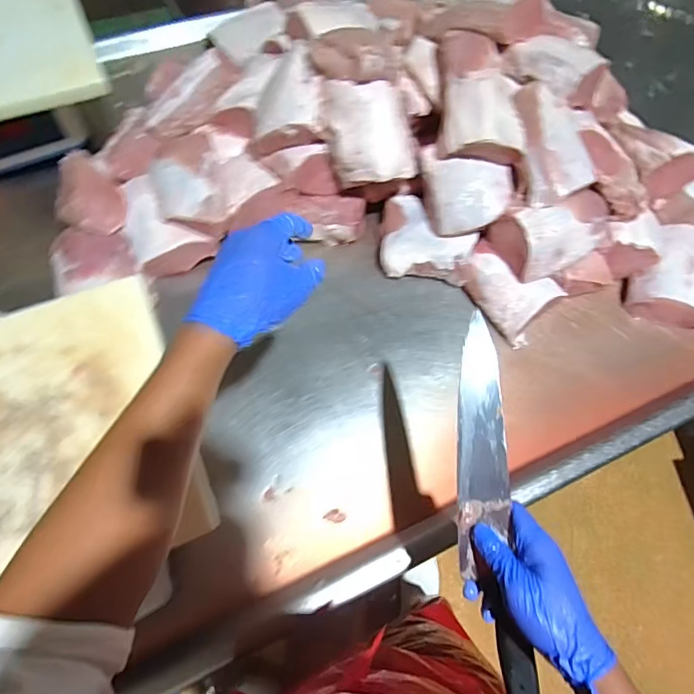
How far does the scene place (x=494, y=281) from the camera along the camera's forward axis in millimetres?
741

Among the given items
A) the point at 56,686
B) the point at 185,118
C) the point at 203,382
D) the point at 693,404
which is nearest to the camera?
the point at 56,686

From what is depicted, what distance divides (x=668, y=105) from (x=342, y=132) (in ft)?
2.611

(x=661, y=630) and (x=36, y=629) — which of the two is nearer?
(x=36, y=629)

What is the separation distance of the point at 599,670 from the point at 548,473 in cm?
29.8

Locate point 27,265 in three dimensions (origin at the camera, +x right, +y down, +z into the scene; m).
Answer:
(-0.528, -0.134, 0.798)

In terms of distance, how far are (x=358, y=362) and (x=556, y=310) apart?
13.39 inches

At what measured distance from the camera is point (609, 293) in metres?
0.799

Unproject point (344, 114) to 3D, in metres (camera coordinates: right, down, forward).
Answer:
(-0.004, -0.335, 0.695)

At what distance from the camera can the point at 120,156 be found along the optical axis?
844 mm

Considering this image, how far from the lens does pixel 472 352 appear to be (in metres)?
0.459

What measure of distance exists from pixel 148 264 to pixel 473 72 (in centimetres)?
56.1

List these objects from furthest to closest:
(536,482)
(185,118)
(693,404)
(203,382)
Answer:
(185,118) → (693,404) → (536,482) → (203,382)

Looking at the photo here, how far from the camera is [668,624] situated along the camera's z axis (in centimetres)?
134.0

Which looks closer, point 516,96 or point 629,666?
point 516,96

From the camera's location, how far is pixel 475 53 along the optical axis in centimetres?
71.7

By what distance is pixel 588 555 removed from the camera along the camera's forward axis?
1402mm

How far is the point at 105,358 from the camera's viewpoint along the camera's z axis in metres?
0.518

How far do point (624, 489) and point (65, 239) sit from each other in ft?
5.247

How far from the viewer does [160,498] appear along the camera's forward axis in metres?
0.320

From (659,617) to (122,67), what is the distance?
75.66 inches

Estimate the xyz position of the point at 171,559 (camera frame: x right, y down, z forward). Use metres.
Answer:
(-0.208, 0.251, 0.571)

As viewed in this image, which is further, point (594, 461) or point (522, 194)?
point (522, 194)
